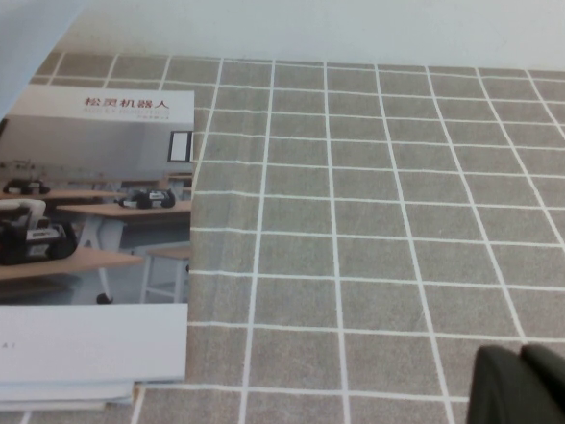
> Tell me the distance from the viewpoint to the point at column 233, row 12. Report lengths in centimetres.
52.2 cm
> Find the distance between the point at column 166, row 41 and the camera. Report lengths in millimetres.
539 mm
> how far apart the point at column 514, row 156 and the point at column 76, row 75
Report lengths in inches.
14.3 in
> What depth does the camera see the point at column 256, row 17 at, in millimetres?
524 mm
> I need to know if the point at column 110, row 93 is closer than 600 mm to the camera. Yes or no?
Yes
